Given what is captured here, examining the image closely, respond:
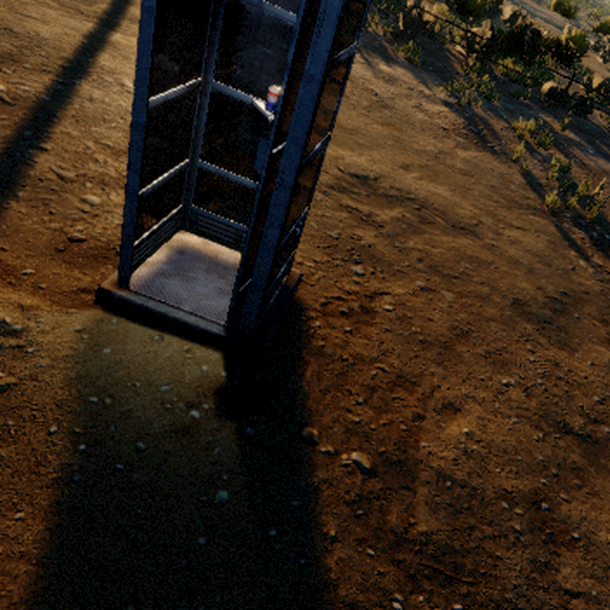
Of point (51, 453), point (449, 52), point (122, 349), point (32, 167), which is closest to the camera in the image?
point (51, 453)

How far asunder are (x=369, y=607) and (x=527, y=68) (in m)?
19.0

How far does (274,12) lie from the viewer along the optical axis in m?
3.82

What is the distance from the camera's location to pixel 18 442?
3.13m

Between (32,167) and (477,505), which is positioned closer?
(477,505)

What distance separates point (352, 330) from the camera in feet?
15.3

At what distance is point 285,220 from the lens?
3.55 metres

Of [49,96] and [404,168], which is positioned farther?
[404,168]

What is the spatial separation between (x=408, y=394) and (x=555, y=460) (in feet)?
4.13

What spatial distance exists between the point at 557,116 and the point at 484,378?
1331 cm

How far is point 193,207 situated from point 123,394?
179 centimetres

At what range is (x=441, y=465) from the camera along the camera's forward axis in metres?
3.64

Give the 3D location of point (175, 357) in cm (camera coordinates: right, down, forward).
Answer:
(-83, 37, 388)

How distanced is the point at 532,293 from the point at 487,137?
19.7ft

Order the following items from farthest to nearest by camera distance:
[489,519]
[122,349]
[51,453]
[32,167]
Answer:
1. [32,167]
2. [122,349]
3. [489,519]
4. [51,453]

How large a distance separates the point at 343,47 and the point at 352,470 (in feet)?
8.38

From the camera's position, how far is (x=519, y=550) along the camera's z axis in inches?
127

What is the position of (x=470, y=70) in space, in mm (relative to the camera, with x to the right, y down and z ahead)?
(4633, -6402, 15114)

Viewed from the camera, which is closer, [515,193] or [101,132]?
[101,132]

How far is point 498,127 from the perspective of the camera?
467 inches

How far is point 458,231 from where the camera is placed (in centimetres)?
700

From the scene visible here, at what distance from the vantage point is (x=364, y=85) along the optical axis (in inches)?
437

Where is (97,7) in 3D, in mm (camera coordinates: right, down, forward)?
(-3066, -4531, 9400)
